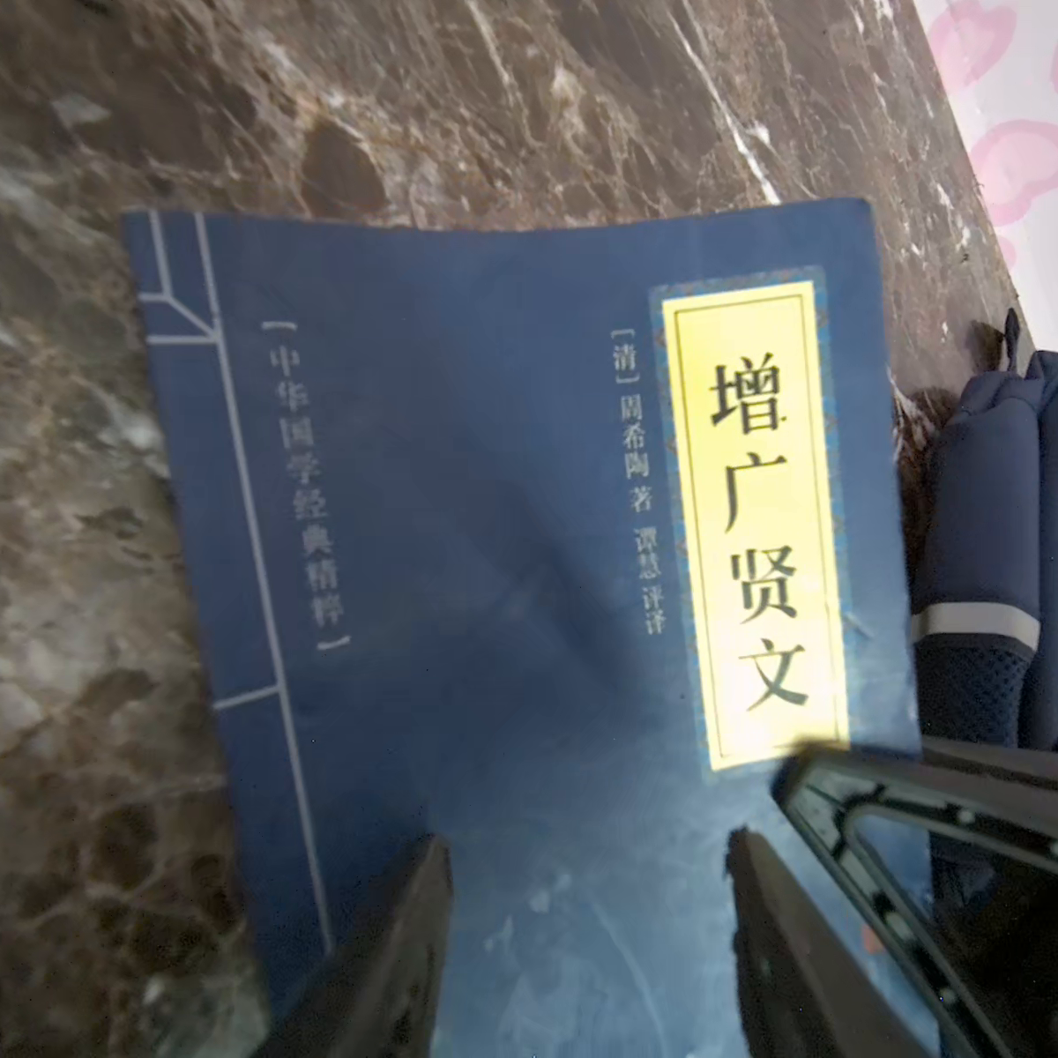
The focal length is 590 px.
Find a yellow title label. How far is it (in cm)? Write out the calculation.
Pixel: (741, 336)
Endpoints: (737, 290), (779, 754)
Size in pixels = √((779 - 737)² + (754 - 290)²) = 466 px
Real size ≈ 9.0 cm
Distance from the camera = focal length × real size / size in pixels = 590 × 9.0 / 466 = 11.4 cm
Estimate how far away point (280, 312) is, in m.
0.094
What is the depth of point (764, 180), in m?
0.201
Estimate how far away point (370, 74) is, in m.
0.115
